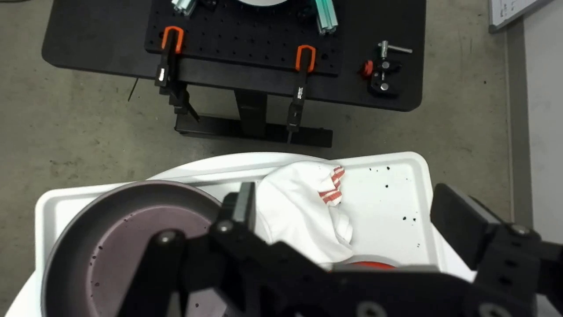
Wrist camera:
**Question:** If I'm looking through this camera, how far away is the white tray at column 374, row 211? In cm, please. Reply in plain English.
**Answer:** 55.7 cm from the camera.

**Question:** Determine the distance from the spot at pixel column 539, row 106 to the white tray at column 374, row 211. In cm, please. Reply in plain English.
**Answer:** approx 114.0 cm

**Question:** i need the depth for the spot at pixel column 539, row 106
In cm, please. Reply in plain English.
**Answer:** 126.3 cm, roughly.

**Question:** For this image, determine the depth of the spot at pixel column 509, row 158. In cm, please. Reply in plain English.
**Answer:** I'd say 140.5 cm.

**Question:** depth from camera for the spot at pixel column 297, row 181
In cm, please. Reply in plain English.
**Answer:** I'd estimate 52.4 cm.

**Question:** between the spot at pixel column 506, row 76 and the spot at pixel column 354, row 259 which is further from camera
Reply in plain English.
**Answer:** The spot at pixel column 506, row 76, it's more distant.

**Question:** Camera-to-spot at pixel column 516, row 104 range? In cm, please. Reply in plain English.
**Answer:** About 138.8 cm from the camera.

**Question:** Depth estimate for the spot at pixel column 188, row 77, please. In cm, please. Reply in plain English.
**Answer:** 51.5 cm.

